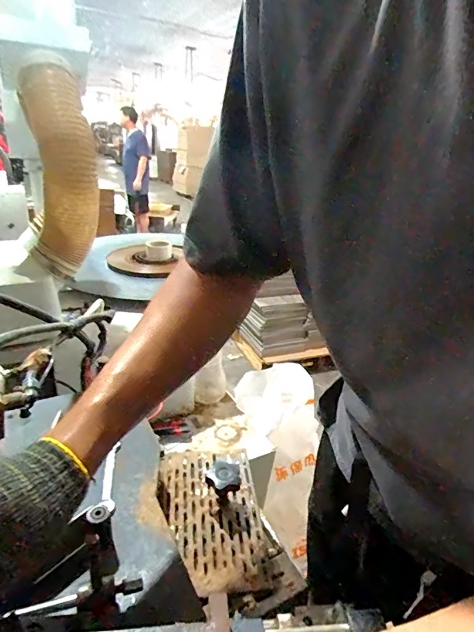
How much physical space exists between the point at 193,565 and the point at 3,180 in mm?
1366

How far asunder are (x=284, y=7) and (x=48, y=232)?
694 mm

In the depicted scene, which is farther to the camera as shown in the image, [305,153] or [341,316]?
[341,316]

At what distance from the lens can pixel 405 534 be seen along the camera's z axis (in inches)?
16.57

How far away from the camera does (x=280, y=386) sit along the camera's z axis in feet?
4.54

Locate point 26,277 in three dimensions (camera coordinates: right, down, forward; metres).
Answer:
(-0.426, -0.078, 0.806)

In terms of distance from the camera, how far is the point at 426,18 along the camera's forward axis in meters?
0.20

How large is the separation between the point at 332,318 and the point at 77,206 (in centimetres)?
66.4

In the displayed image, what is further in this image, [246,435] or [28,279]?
[246,435]

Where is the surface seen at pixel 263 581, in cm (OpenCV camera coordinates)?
(3.1, 31.1, 46.4)

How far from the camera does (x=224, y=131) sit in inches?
13.95

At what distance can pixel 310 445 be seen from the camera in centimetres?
129.8

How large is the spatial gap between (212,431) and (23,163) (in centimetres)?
119.3

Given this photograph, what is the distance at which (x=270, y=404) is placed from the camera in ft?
4.37

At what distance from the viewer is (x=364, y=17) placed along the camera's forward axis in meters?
0.24

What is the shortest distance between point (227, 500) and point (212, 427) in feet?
1.79

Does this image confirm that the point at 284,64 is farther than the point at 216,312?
No

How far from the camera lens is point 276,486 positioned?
4.364ft

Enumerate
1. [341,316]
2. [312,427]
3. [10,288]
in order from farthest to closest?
[312,427], [10,288], [341,316]

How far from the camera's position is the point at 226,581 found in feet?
1.49

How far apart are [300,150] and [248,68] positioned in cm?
7.9

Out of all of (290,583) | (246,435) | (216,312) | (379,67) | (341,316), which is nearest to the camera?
(379,67)

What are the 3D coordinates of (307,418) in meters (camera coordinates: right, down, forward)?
(0.232, 0.338, 1.304)
